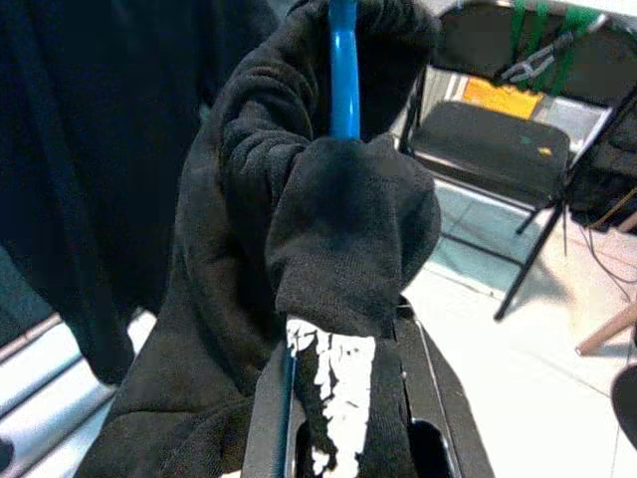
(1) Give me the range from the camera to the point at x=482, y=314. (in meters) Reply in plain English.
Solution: Somewhere near 1.207 metres.
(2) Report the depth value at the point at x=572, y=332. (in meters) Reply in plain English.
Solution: About 1.199 metres from the camera.
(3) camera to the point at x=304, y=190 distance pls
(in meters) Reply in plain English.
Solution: 0.083 metres from the camera.
